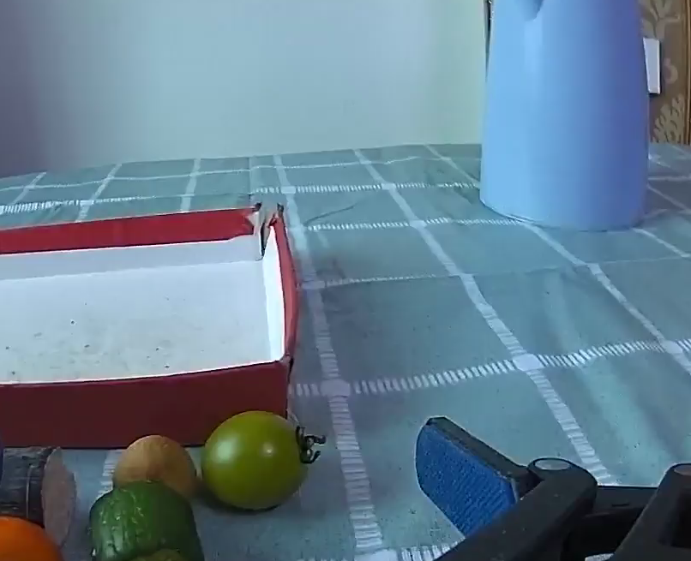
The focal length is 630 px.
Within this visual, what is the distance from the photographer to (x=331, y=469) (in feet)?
0.755

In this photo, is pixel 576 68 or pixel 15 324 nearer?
pixel 15 324

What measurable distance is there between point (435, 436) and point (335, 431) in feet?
0.419

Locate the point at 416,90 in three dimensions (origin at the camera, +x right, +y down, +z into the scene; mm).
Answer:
(136, -339, 1124)

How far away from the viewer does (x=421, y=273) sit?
39.5cm

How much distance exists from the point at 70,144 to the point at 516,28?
1.045 meters

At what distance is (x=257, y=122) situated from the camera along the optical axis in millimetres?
1180

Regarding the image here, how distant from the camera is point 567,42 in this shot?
443 millimetres

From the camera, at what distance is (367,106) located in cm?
114.7

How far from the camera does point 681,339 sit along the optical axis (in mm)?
313

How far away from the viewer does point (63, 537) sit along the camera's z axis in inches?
7.28

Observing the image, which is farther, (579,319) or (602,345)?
(579,319)

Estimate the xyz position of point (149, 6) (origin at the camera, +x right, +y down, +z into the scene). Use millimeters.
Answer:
(-357, -530, 1110)

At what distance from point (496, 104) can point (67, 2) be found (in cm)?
99.3

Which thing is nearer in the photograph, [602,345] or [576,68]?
[602,345]

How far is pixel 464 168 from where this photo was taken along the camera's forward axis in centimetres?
66.3

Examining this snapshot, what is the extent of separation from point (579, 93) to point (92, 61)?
1.025 meters

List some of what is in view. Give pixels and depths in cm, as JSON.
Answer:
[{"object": "green tomato", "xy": [254, 460], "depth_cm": 19.3}]
